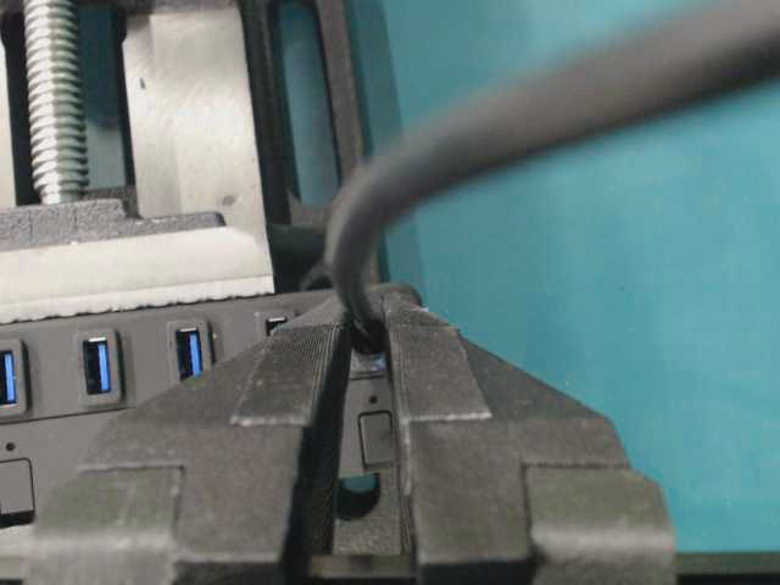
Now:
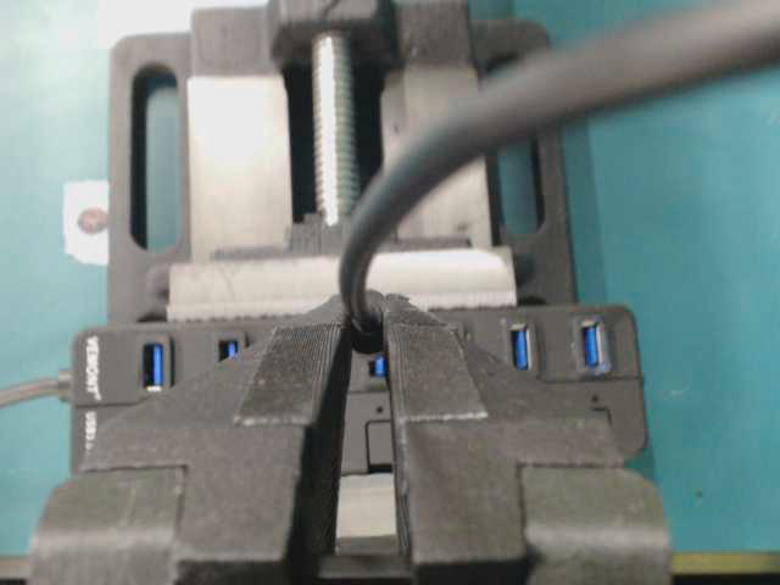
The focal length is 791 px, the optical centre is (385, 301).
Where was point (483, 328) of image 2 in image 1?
[232, 322]
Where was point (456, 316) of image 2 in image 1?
[199, 309]
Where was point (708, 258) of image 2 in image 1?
[536, 218]
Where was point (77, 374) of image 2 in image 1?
out of view
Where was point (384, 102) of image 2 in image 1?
[127, 53]
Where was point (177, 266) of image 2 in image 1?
out of view
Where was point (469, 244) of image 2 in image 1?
[222, 221]
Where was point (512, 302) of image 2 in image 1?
[269, 289]
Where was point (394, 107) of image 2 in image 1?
[139, 58]
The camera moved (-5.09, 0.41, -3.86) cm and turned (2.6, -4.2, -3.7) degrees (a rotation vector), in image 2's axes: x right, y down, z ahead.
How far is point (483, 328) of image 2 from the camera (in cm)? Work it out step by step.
Same point in image 1: (232, 322)
Lens distortion: small
With the camera's turn undone = (232, 322) rotated by (-2.6, 4.2, 3.7) degrees = (289, 350)
Shift in x = 289 - 483 = -194 px
Pixels from centre = 289 - 385 = -96 px
Depth = (focal length * move right - pixels from centre * move ahead) / shift = (791 * (-5.09) - (-96) * (-3.86)) / (-194) = (-4026.19 - 370.56) / (-194) = -4396.75 / (-194) = 22.7 cm
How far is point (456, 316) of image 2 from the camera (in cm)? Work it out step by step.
Same point in image 1: (199, 309)
Lens distortion: small
With the camera's turn undone = (199, 309) rotated by (-2.6, 4.2, 3.7) degrees = (258, 335)
Shift in x = 258 - 456 = -198 px
Pixels from centre = 258 - 385 = -127 px
Depth = (focal length * move right - pixels from centre * move ahead) / shift = (791 * (-5.09) - (-127) * (-3.86)) / (-198) = (-4026.19 - 490.22) / (-198) = -4516.41 / (-198) = 22.8 cm
